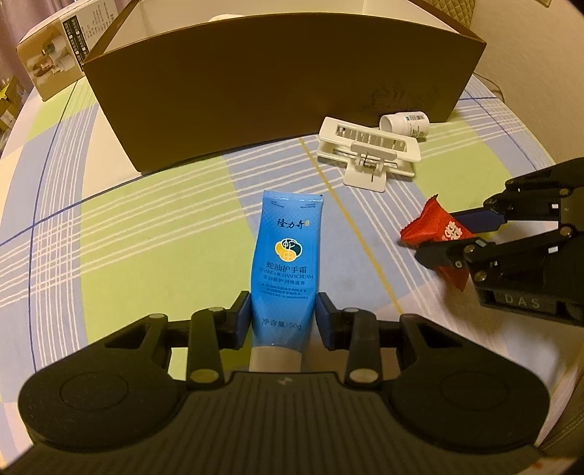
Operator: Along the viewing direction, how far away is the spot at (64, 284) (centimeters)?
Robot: 17.1
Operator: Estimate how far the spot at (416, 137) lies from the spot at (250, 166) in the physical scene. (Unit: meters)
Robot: 0.165
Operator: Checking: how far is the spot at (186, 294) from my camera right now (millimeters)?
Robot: 176
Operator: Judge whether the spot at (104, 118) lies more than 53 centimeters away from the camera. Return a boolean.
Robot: false
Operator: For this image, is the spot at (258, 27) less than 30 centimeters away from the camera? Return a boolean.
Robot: true
